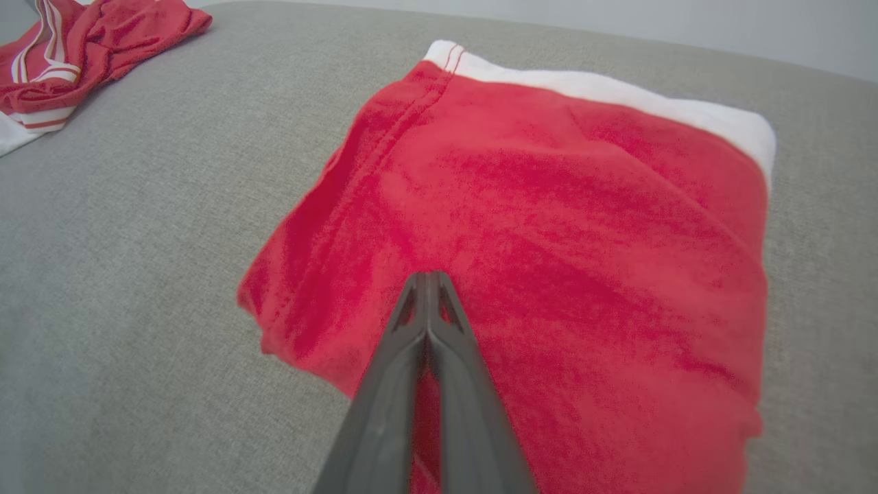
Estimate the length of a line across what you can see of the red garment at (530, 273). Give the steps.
Physical span: about 16.2 cm
Opposite edges: (289, 214), (763, 331)
Apparent span = sqrt((763 - 289)^2 + (331 - 214)^2) = 488 px
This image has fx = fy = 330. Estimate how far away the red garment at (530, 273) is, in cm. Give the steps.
Distance from the camera = focal length * physical span / apparent span = 330 * 16.2 / 488 = 11.0 cm
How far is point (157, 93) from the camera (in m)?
0.272
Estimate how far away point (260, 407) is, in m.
0.138
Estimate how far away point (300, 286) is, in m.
0.117
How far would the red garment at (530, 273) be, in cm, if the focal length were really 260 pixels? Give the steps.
Distance from the camera = focal length * physical span / apparent span = 260 * 16.2 / 488 = 8.6 cm
